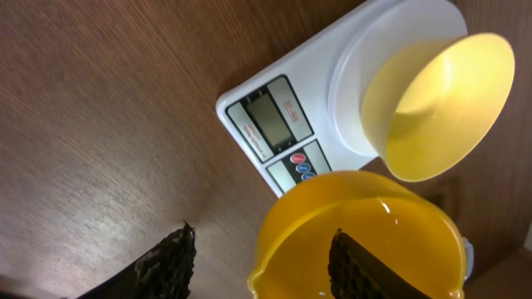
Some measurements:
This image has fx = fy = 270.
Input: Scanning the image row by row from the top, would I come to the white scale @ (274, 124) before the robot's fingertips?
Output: Yes.
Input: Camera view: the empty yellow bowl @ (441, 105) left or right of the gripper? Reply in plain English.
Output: In this image, the empty yellow bowl @ (441, 105) sits on the gripper's right.
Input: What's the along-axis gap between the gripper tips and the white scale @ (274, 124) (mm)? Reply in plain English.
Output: The remaining forward travel before the fingers are even with the white scale @ (274, 124) is 147mm.
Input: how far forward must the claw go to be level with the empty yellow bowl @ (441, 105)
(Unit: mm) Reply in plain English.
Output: The fingertips would come level with the empty yellow bowl @ (441, 105) after a forward move of 174mm.
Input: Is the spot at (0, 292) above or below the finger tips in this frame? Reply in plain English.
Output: In the frame, the spot at (0, 292) is below the finger tips.
